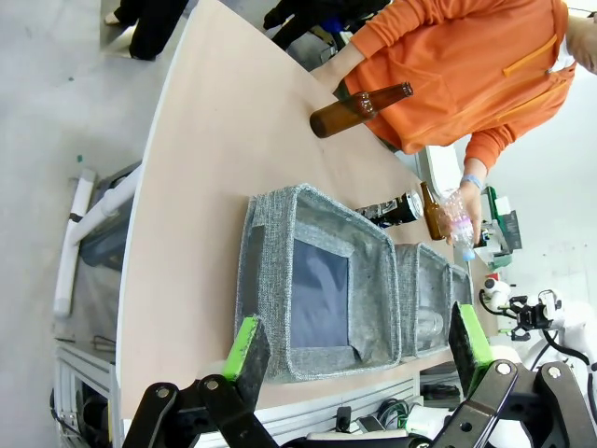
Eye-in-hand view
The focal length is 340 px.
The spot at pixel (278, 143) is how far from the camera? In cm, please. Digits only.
52.6
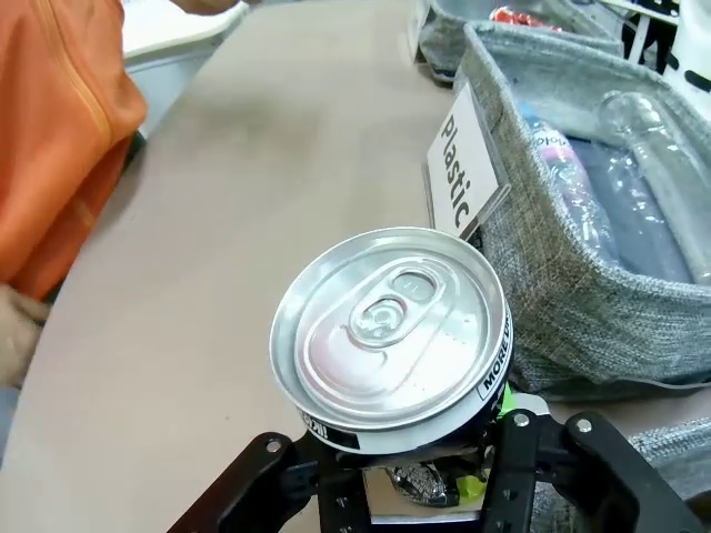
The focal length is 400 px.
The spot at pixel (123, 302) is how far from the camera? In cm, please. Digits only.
25.4
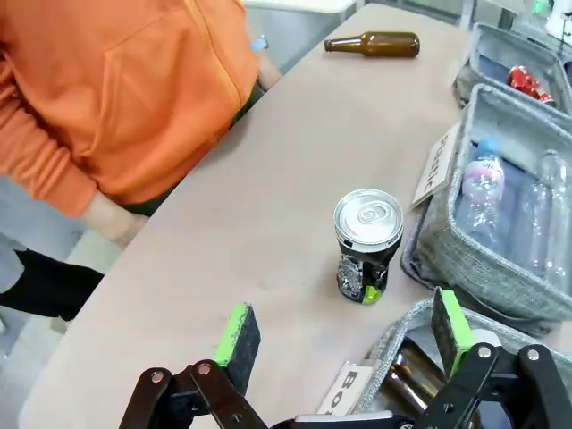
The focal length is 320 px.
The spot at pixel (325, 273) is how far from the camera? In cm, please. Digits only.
35.8
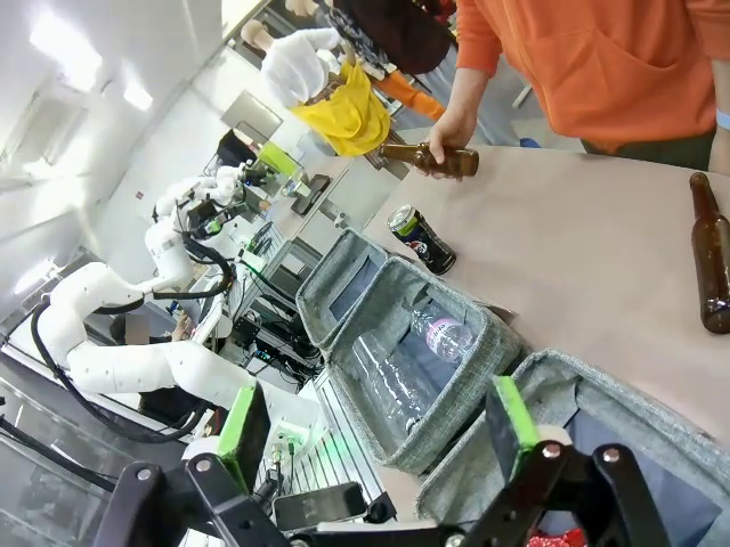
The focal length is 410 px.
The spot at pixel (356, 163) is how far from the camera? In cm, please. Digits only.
236.1
